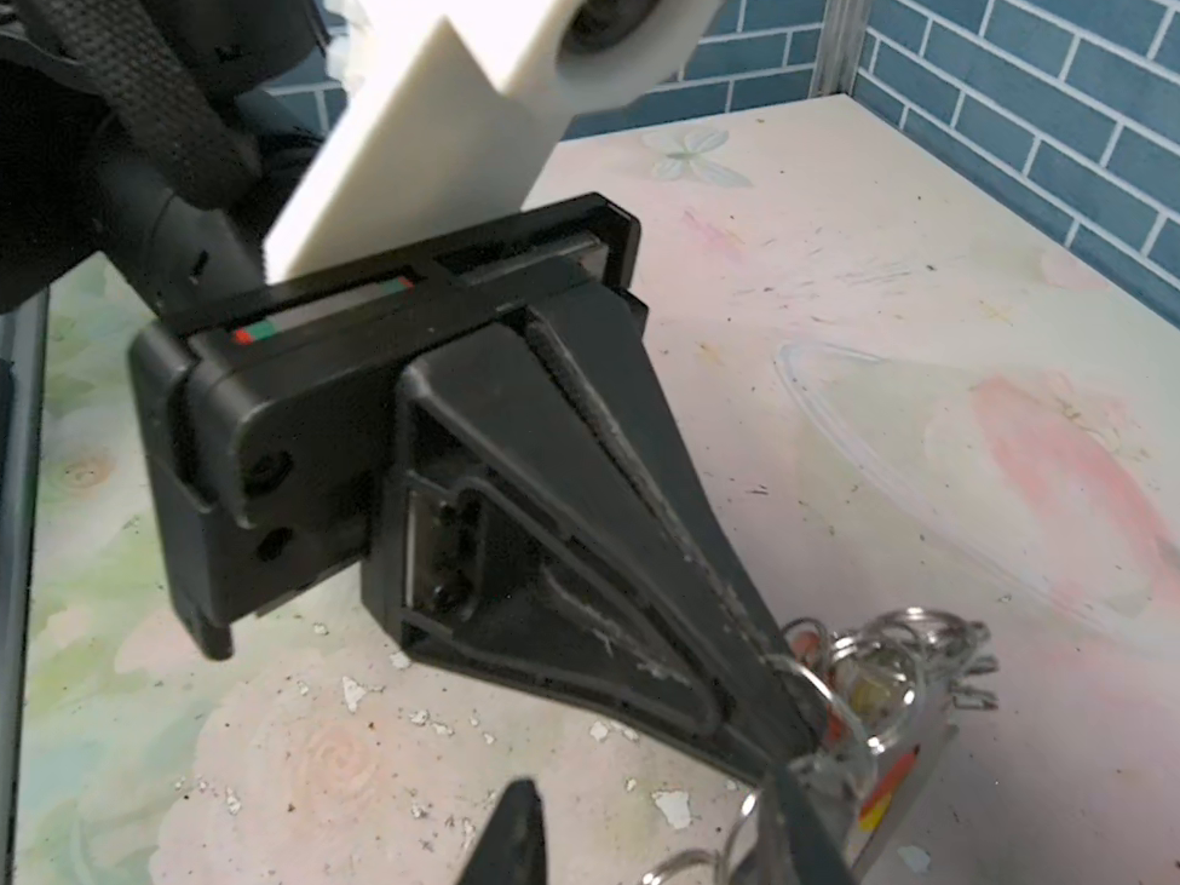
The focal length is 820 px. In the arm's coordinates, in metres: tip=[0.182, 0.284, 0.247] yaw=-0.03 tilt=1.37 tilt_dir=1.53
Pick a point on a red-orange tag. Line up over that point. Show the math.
Red-orange tag: at (882, 800)
Spot straight below the gripper: below the picture
Gap right in the picture ≈ 0.040 m
Gap up in the picture ≈ 0.013 m
Picture right, in the arm's axes = (cos(yaw), sin(yaw)) = (cos(-0.03), sin(-0.03)) = (1.000, -0.030)
Picture up, in the arm's axes = (-sin(yaw), cos(yaw)) = (0.030, 1.000)
Move = gap right · picture right + gap up · picture up = 0.040 · (1.000, -0.030) + 0.013 · (0.030, 1.000) = (0.040, 0.012) m
Goal = tip + move = (0.182, 0.284) + (0.040, 0.012) = (0.222, 0.296) m
Distance to move = √(0.040² + 0.012²) = 0.042 m
Already lined up (within 0.02 m)? 0.042 ≥ 0.02, so no
